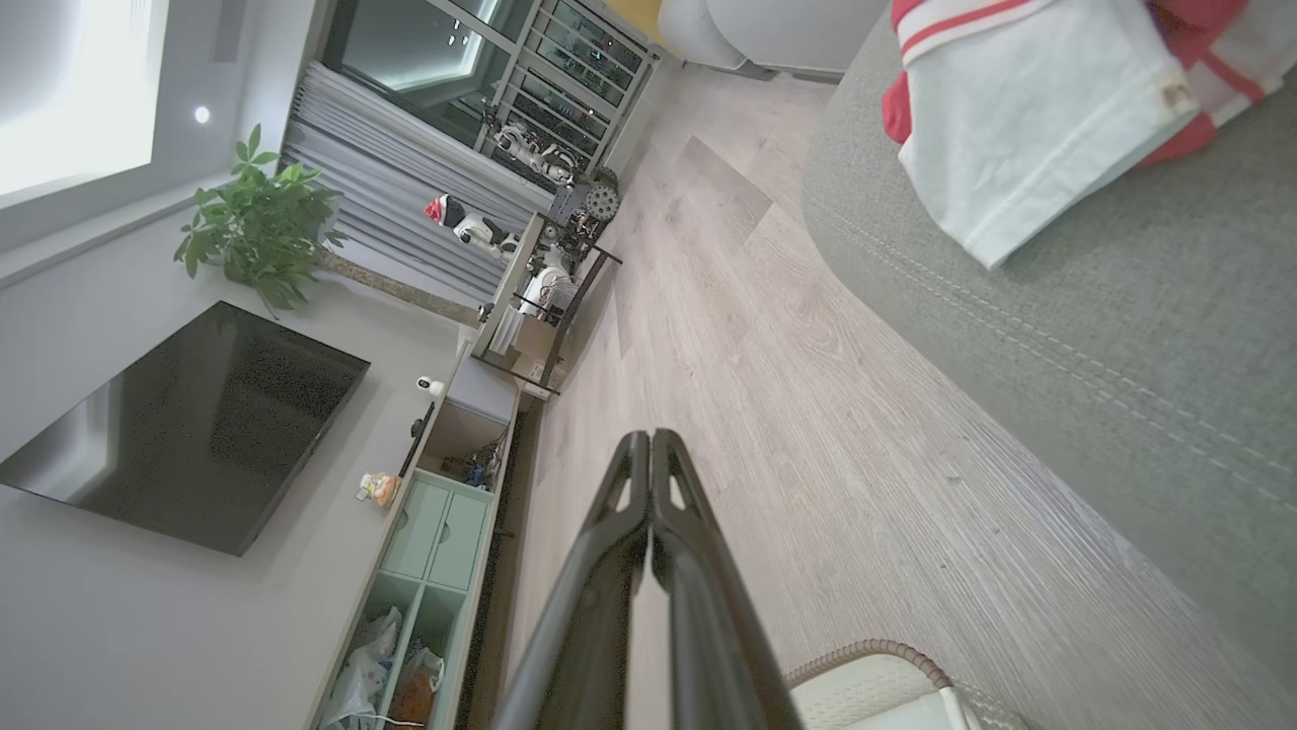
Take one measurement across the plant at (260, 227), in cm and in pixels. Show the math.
Physical size ≈ 71.7 cm
Edge pixels: (208, 189), (315, 268)
Size in pixels = √((315 - 208)² + (268 - 189)²) = 133 px
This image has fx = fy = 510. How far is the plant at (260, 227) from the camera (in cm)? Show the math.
Distance = focal length × physical size / size in pixels = 510 × 71.7 / 133 = 274.9 cm
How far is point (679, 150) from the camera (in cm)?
233.2
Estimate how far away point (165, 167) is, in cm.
286.3
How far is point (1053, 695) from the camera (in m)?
0.406
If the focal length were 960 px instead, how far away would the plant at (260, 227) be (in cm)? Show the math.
Distance = focal length × physical size / size in pixels = 960 × 71.7 / 133 = 517.5 cm
